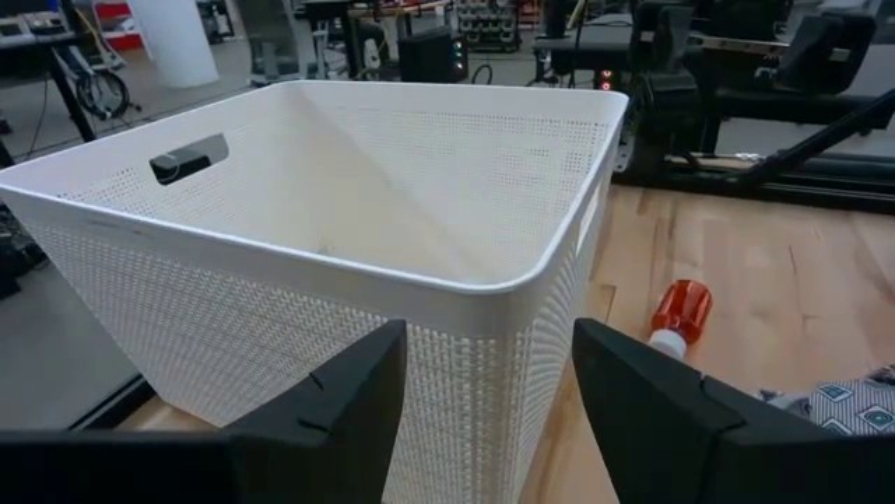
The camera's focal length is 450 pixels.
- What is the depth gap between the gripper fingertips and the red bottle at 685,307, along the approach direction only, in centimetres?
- 28.4 cm
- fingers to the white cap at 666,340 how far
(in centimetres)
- 33.3 cm
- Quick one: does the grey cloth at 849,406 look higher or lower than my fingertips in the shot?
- lower
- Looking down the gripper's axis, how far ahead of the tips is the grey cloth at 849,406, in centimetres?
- 12.3 cm
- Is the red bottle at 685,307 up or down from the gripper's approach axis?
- down
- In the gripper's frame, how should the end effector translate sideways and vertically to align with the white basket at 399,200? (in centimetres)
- left 7.0 cm / down 5.9 cm
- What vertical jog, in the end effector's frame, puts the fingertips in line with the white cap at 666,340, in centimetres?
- down 14.5 cm
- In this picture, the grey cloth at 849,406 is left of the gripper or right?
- right
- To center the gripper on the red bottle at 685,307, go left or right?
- right
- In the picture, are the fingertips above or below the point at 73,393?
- above
